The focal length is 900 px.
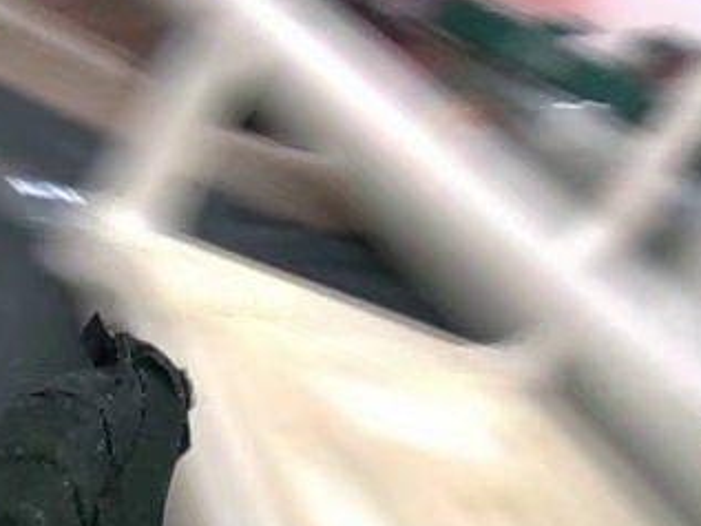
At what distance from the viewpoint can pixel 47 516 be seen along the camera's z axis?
0.067 meters

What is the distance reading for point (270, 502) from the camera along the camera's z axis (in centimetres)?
36.3

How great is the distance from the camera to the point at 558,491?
54.8cm

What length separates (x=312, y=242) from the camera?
0.819 m

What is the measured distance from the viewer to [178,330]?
1.504ft

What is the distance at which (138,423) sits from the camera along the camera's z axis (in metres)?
0.088

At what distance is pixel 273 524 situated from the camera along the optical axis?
13.84 inches

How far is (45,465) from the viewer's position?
72 millimetres
